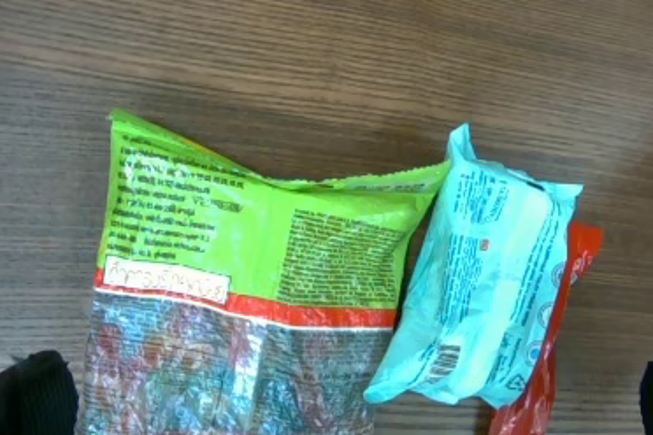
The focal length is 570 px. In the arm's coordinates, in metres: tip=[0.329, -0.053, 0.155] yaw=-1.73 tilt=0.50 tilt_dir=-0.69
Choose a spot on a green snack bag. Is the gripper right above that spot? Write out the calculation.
Green snack bag: at (248, 272)
Where the gripper would land: (267, 251)
Error right in the image ~ -0.008 m
Error up in the image ~ -0.008 m
Image right, in the arm's axes = (cos(yaw), sin(yaw)) = (cos(-1.73), sin(-1.73)) = (-0.159, -0.987)
Image up, in the arm's axes = (-sin(yaw), cos(yaw)) = (0.987, -0.159)
Move = error right * image right + error up * image up = -0.008 * (-0.159, -0.987) + (-0.008) * (0.987, -0.159) = (-0.007, 0.009) m
New position = tip + move = (0.329, -0.053) + (-0.007, 0.009) = (0.322, -0.044) m
Distance to move = sqrt((-0.007)**2 + 0.009**2) = 0.011 m
Lined up (within 0.02 m)? 0.011 < 0.02, so yes
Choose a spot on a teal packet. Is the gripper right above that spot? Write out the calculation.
Teal packet: at (462, 353)
Where the gripper would land: (267, 251)
Error right in the image ~ 0.084 m
Error up in the image ~ -0.046 m
Image right, in the arm's axes = (cos(yaw), sin(yaw)) = (cos(-1.73), sin(-1.73)) = (-0.159, -0.987)
Image up, in the arm's axes = (-sin(yaw), cos(yaw)) = (0.987, -0.159)
Move = error right * image right + error up * image up = 0.084 * (-0.159, -0.987) + (-0.046) * (0.987, -0.159) = (-0.059, -0.076) m
New position = tip + move = (0.329, -0.053) + (-0.059, -0.076) = (0.270, -0.129) m
Distance to move = sqrt((-0.059)**2 + (-0.076)**2) = 0.096 m
Lined up (within 0.02 m)? 0.096 >= 0.02, so no
